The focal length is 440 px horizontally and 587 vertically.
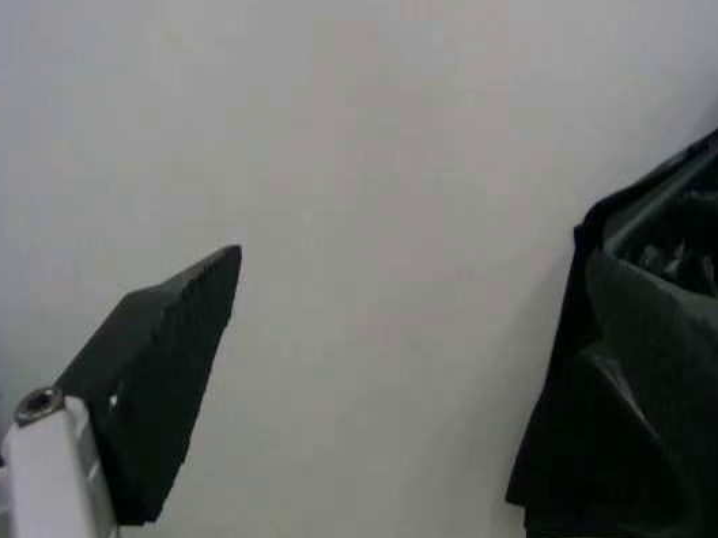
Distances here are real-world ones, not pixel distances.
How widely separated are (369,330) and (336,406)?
75mm

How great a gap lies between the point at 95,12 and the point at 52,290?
0.708ft

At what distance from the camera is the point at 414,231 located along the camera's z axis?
17.30 inches

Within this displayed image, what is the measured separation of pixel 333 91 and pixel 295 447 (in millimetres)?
287

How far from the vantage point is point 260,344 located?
1.541 feet

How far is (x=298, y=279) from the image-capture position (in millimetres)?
454

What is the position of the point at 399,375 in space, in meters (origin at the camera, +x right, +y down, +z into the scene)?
(0.043, 0.085, 0.469)

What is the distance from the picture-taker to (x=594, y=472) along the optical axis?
0.44m

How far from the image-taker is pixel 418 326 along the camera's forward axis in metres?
0.46

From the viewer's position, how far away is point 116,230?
17.81 inches

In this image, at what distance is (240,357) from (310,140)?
18.8 centimetres

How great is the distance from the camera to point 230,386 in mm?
481

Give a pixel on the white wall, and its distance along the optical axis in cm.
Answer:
[392, 207], 43.6 cm

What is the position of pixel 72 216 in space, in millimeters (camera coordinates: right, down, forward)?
(-288, -39, 452)

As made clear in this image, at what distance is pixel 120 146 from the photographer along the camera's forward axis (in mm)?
436
